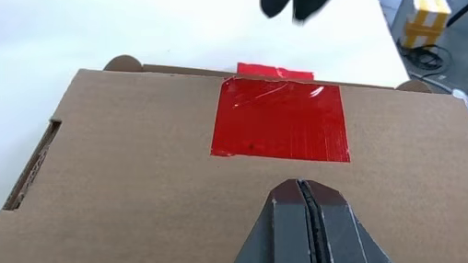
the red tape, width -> roughly 0.045 m
